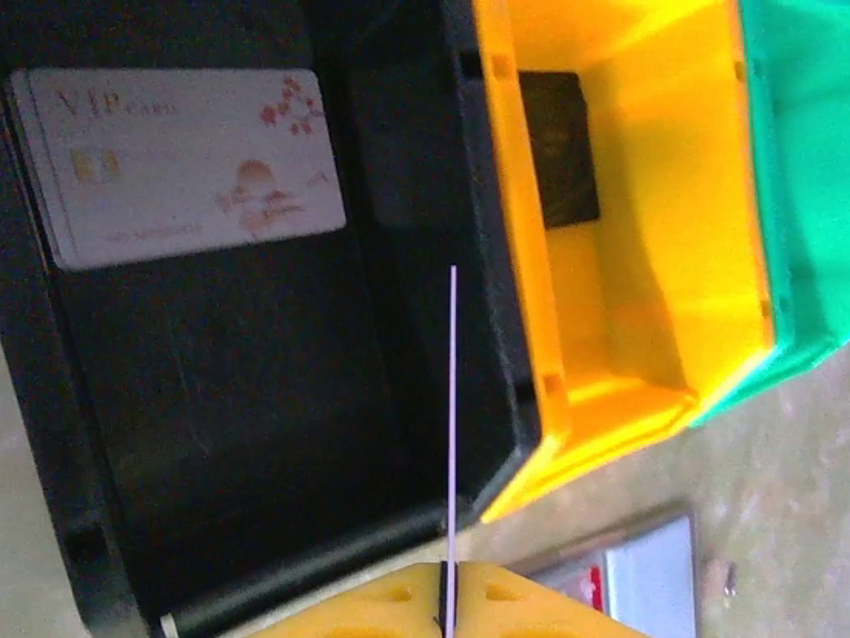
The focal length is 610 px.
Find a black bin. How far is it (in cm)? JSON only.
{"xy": [234, 404], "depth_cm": 20.2}
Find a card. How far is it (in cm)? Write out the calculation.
Location: (159, 162)
Opposite edges: (34, 173), (327, 129)
Span in the image = sqrt((327 - 34)**2 + (173 - 129)**2) = 296 px
Actual span ~ 9.0 cm
Distance from the camera = focal length * actual span / span in the image = 610 * 9.0 / 296 = 18.5 cm
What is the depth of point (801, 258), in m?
0.33
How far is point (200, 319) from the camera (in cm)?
19.5
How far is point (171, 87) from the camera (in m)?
0.18
